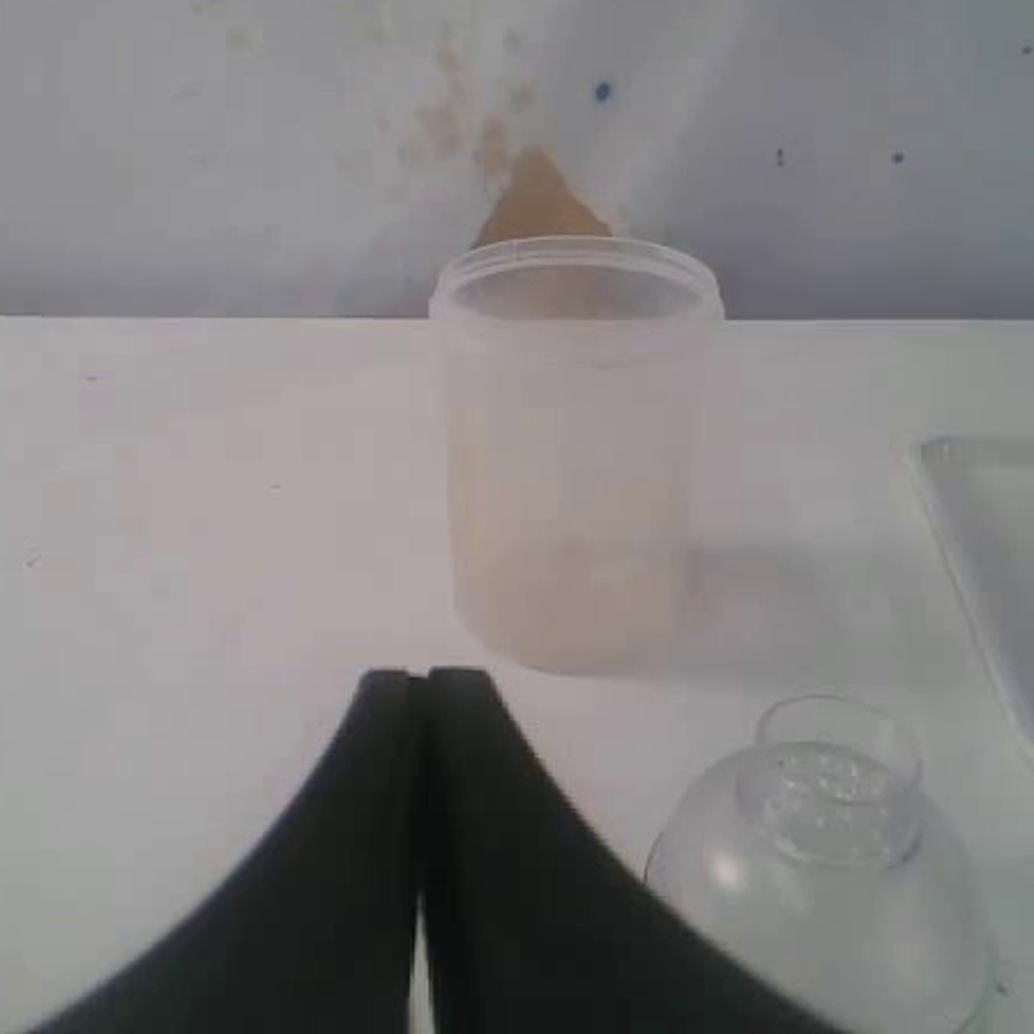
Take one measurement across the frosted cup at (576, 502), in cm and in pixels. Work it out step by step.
True span ≈ 16.0 cm
Opposite edges: (576, 238), (576, 671)
Span in pixels = 671 − 238 = 433 px
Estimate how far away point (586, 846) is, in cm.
8.2
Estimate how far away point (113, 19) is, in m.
0.701
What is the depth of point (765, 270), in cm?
75.1
